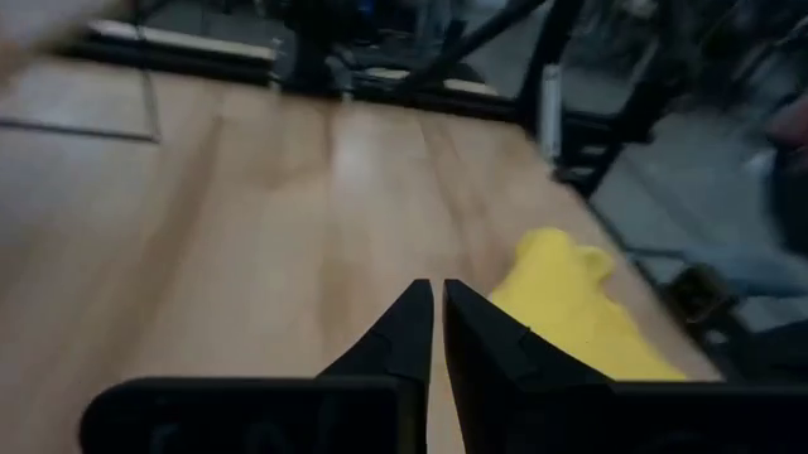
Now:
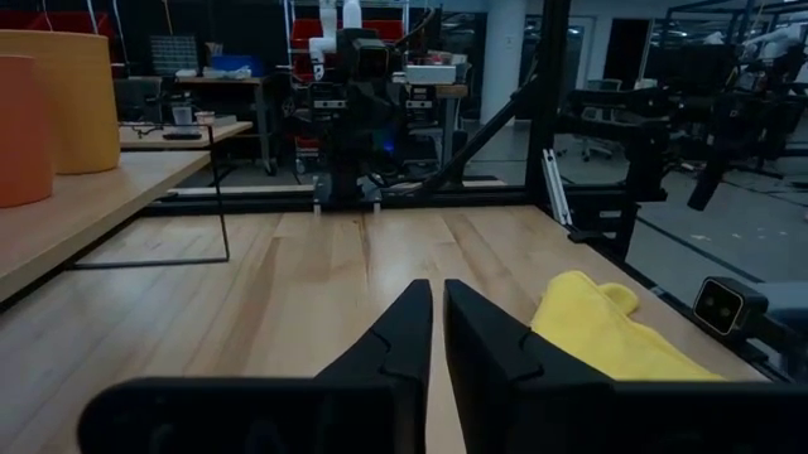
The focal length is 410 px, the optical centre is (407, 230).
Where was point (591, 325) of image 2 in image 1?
[567, 301]
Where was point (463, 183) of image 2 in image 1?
[446, 82]
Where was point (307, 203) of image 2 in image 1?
[262, 75]
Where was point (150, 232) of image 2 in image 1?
[53, 80]
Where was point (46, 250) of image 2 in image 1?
out of view
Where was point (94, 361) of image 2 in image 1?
out of view
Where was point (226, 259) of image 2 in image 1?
[152, 137]
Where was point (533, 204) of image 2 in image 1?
[518, 124]
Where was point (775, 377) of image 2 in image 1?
[721, 372]
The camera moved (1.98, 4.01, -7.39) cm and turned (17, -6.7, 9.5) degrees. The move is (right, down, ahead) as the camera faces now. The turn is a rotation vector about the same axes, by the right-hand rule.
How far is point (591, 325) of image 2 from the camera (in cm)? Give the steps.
Match in image 1: (567, 301)
Lens distortion: small
Corrected for the turn = (567, 301) rotated by (-17, 6.7, -9.5) degrees = (667, 408)
Disparity in y = 408 - 325 = 83 px
Pixels from centre = 408 - 230 = 178 px
Depth = (focal length * move down - pixels from centre * move ahead) / disparity = (410 * 4.01 - 178 * (-7.39)) / 83 = (1644.1 - (-1315.42)) / 83 = 2959.52 / 83 = 35.7 cm
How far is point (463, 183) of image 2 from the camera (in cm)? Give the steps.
Match in image 1: (446, 82)
Lens distortion: small
Corrected for the turn = (446, 82) rotated by (-17, 6.7, -9.5) degrees = (477, 200)
Disparity in y = 200 - 183 = 17 px
Pixels from centre = 200 - 230 = -30 px
Depth = (focal length * move down - pixels from centre * move ahead) / disparity = (410 * 4.01 - (-30) * (-7.39)) / 17 = (1644.1 - 221.7) / 17 = 1422.4 / 17 = 83.7 cm
